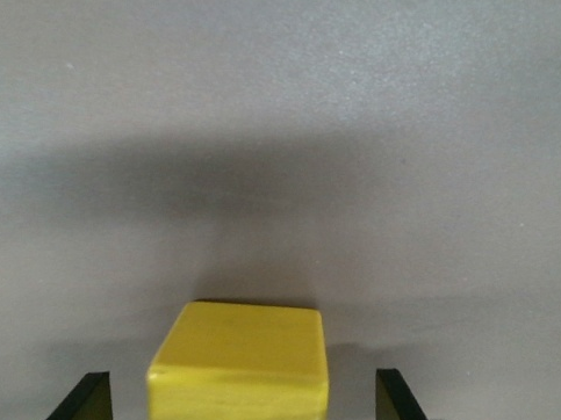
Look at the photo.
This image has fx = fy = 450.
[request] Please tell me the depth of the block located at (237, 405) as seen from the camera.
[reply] 128 mm
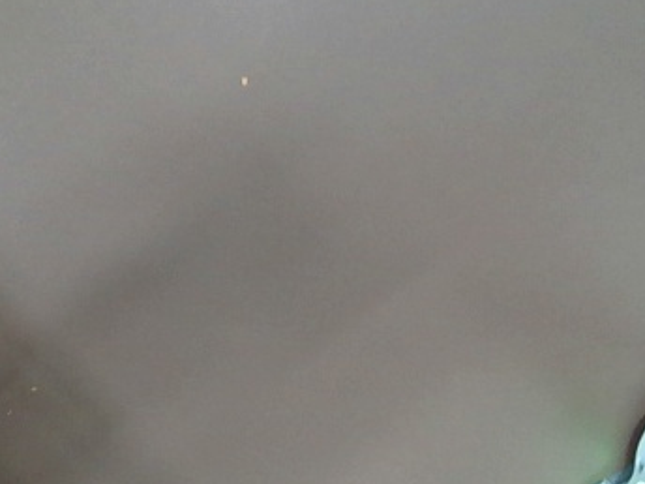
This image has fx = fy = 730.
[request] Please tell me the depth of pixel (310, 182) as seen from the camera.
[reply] 582 mm
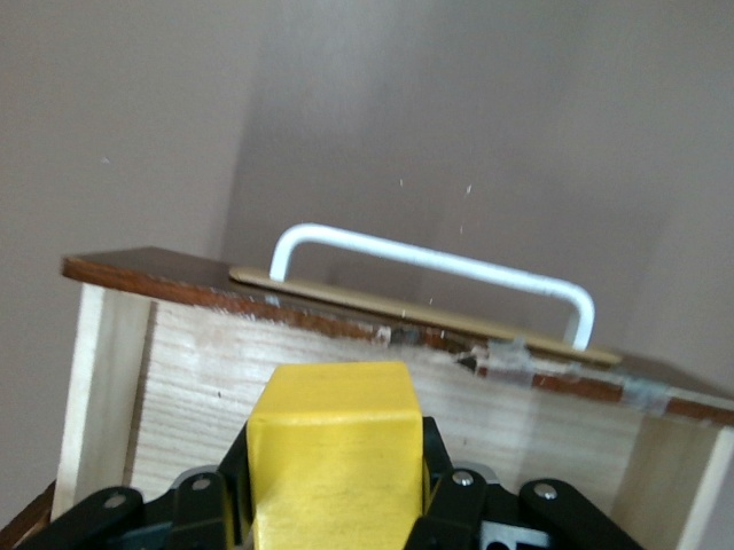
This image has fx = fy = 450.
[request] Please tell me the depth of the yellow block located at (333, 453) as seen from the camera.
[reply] 133 mm
